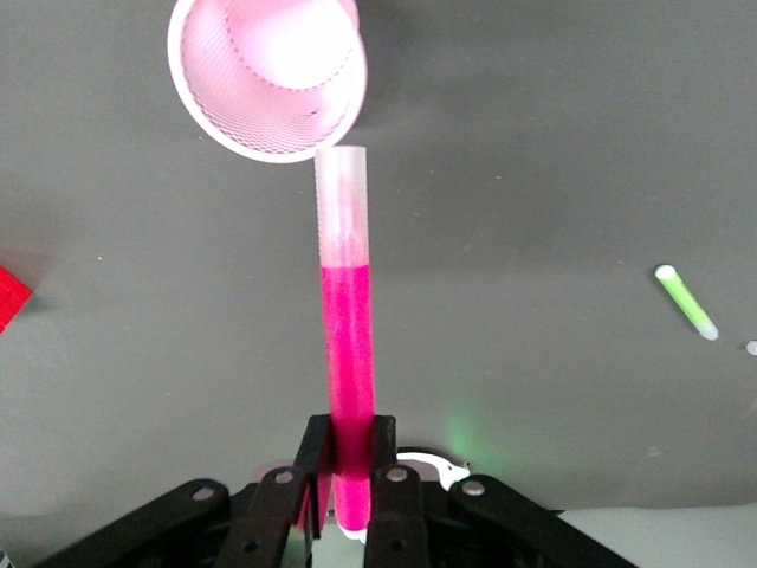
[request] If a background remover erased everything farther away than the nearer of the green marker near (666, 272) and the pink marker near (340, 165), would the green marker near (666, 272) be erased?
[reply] yes
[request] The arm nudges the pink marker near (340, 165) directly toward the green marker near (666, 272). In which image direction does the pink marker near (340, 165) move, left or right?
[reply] right
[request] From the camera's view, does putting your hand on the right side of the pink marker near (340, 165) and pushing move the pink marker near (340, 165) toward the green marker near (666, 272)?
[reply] no
